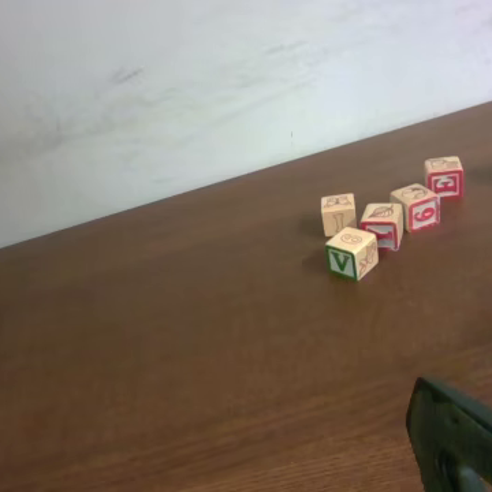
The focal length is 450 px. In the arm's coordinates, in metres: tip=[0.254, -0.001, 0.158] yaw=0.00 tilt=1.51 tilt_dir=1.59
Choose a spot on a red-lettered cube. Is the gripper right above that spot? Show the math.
Red-lettered cube: pixel (381, 220)
Going straight down, the gripper lands: below the picture
Offset right in the picture ≈ 0.128 m
Offset up in the picture ≈ 0.271 m
Picture right, in the arm's axes = (cos(yaw), sin(yaw)) = (cos(0.00), sin(0.00)) = (1.000, 0.000)
Picture up, in the arm's axes = (-sin(yaw), cos(yaw)) = (0.000, 1.000)
Move = offset right × picture right + offset up × picture up = 0.128 × (1.000, 0.000) + 0.271 × (0.000, 1.000) = (0.128, 0.271) m
Goal = tip + move = (0.254, -0.001) + (0.128, 0.271) = (0.382, 0.270) m
Distance to move = √(0.128² + 0.271²) = 0.300 m
Lined up (within 0.02 m)? 0.300 ≥ 0.02, so no
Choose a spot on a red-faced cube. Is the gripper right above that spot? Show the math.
Red-faced cube: pixel (443, 168)
Going straight down, the gripper lands: below the picture
Offset right in the picture ≈ 0.208 m
Offset up in the picture ≈ 0.333 m
Picture right, in the arm's axes = (cos(yaw), sin(yaw)) = (cos(0.00), sin(0.00)) = (1.000, 0.000)
Picture up, in the arm's axes = (-sin(yaw), cos(yaw)) = (0.000, 1.000)
Move = offset right × picture right + offset up × picture up = 0.208 × (1.000, 0.000) + 0.333 × (0.000, 1.000) = (0.208, 0.333) m
Goal = tip + move = (0.254, -0.001) + (0.208, 0.333) = (0.462, 0.332) m
Distance to move = √(0.208² + 0.333²) = 0.393 m
Lined up (within 0.02 m)? 0.393 ≥ 0.02, so no
